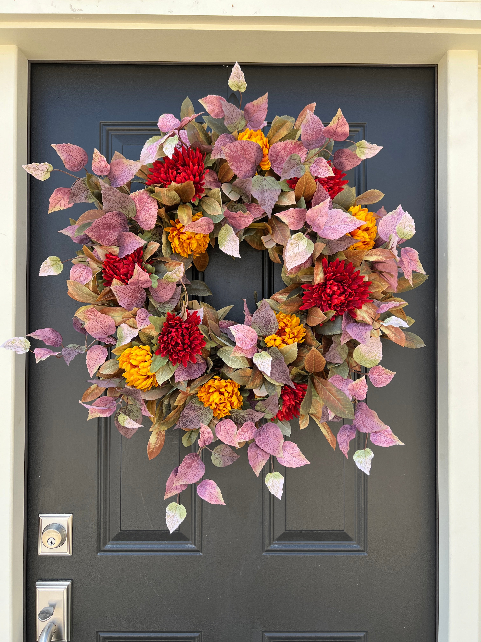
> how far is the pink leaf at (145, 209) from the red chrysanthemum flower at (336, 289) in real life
It comes to 38.0cm.
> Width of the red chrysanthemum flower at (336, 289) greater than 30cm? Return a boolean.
false
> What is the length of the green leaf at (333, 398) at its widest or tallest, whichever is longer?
around 10.6cm
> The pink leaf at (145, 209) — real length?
It comes to about 7.6cm.
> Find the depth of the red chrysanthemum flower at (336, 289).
The red chrysanthemum flower at (336, 289) sits about 83.1cm away.
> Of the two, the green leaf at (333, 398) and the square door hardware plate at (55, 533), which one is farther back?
My answer is the square door hardware plate.
